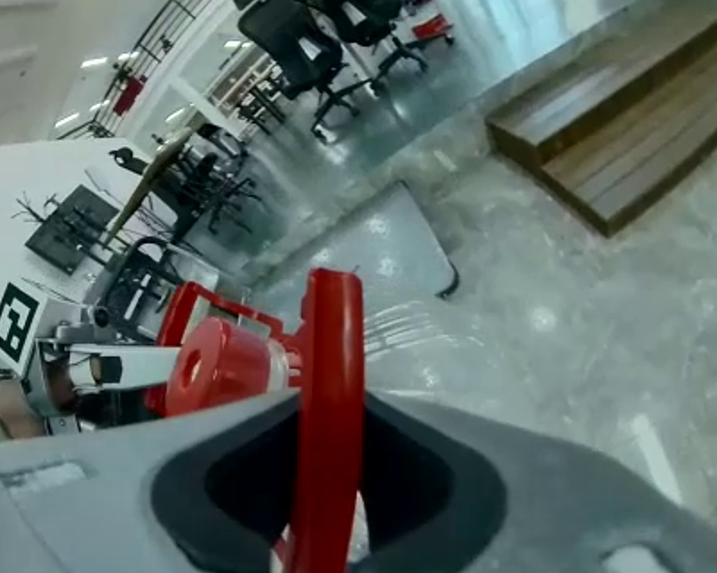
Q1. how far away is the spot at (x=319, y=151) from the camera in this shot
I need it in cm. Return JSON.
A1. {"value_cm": 171}

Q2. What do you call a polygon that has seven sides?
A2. A heptagon

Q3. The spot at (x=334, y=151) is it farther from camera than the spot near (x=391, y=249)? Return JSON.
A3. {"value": true}

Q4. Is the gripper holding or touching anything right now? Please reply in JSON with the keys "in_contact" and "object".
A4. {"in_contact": true, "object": "red plastic object"}

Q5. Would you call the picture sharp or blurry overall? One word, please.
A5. Blurry

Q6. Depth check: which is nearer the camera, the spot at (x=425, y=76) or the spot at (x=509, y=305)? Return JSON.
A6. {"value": "spot at (x=509, y=305)"}

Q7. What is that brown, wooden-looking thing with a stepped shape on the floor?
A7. It looks like a set of low wooden steps.

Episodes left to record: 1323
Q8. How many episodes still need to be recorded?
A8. There are 1323 episodes left to record.

